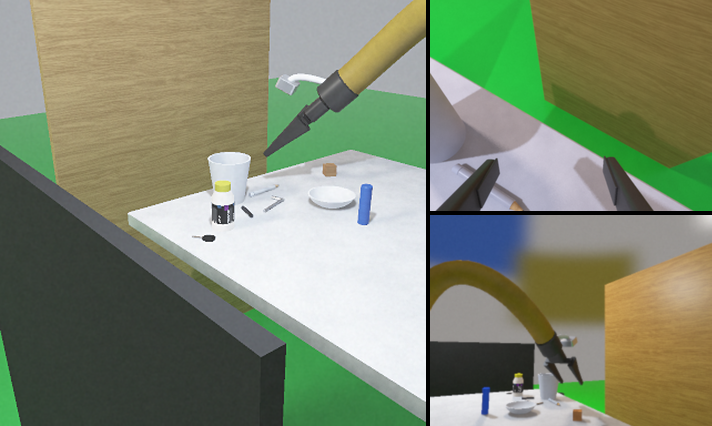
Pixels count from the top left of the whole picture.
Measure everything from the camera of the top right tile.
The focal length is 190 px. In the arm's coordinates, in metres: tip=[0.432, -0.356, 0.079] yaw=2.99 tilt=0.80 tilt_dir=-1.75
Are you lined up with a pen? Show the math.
Pen: at (494, 192)
Going straight down, the gripper lands at: (554, 180)
Error right in the image ≈ -0.060 m
Error up in the image ≈ -0.012 m
Image right, in the arm's axes = (cos(yaw), sin(yaw)) = (cos(2.99), sin(2.99)) = (-0.989, 0.151)
Image up, in the arm's axes = (-sin(yaw), cos(yaw)) = (-0.151, -0.989)
Move = error right × image right + error up × image up = -0.060 × (-0.989, 0.151) + (-0.012) × (-0.151, -0.989) = (0.061, 0.003) m
Target = tip + move = (0.432, -0.356) + (0.061, 0.003) = (0.493, -0.353) m
Distance to move = √(0.061² + 0.003²) = 0.061 m
Lined up (within 0.02 m)? 0.061 ≥ 0.02, so no
